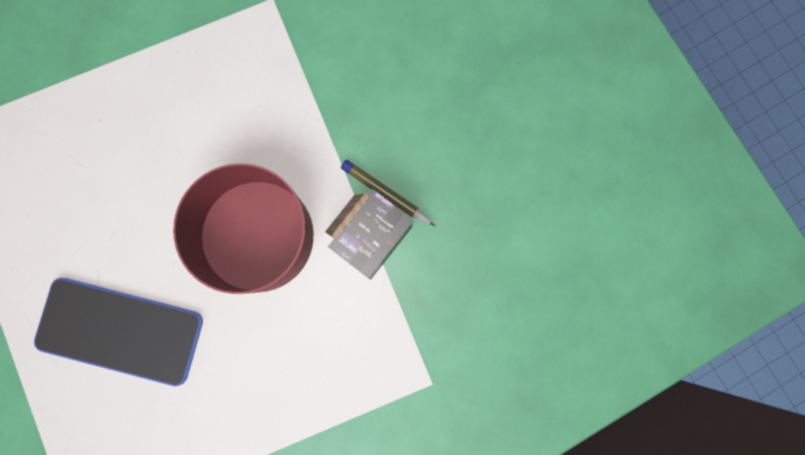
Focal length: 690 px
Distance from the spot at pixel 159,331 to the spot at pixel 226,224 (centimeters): 11.4
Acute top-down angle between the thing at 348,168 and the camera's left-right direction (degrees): 34
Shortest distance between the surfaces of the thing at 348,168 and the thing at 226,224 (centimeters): 4.7
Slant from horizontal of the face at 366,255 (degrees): 0
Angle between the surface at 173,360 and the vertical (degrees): 90
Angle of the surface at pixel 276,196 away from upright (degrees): 90
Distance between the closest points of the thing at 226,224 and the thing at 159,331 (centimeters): 3.6
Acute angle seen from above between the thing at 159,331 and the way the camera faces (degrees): 76
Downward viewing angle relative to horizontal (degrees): 84
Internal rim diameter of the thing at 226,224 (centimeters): 10.5
